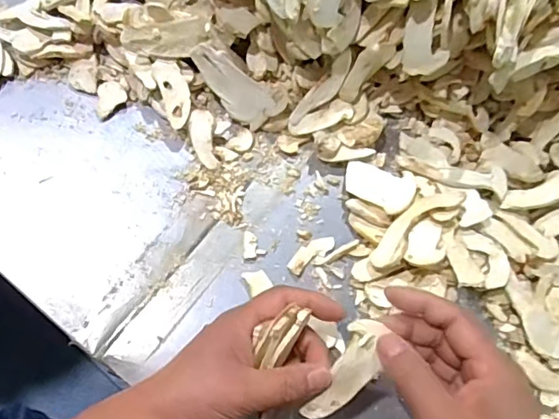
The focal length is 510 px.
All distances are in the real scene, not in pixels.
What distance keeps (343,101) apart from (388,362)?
0.236 m

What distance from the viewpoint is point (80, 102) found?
459 mm

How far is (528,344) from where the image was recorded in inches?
17.19

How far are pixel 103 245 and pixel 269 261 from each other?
143 millimetres

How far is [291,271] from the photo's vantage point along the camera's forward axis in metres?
0.434

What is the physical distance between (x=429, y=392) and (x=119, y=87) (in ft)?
1.177

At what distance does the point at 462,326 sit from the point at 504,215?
0.548 ft

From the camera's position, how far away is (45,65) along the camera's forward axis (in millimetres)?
459

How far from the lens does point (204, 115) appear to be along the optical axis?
44.9 centimetres

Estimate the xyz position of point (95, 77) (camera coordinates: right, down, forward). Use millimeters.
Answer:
(-173, -124, 460)

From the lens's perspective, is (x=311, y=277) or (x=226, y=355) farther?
(x=311, y=277)

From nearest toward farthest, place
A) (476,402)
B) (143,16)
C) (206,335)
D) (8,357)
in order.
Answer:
(476,402) → (206,335) → (143,16) → (8,357)

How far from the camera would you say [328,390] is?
1.175 ft

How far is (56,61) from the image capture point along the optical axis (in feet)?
1.525

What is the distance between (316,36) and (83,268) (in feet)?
0.913

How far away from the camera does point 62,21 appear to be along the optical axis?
0.452 metres

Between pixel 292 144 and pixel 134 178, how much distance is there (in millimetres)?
148

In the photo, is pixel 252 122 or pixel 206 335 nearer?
pixel 206 335

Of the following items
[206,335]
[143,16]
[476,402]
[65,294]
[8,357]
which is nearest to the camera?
[476,402]

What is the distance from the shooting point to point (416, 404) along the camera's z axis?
1.019 feet

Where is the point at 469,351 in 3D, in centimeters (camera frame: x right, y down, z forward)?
(11.3, 8.6, 32.4)

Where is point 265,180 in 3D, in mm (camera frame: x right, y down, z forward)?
(-14, -27, 462)

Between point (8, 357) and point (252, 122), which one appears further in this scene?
point (8, 357)
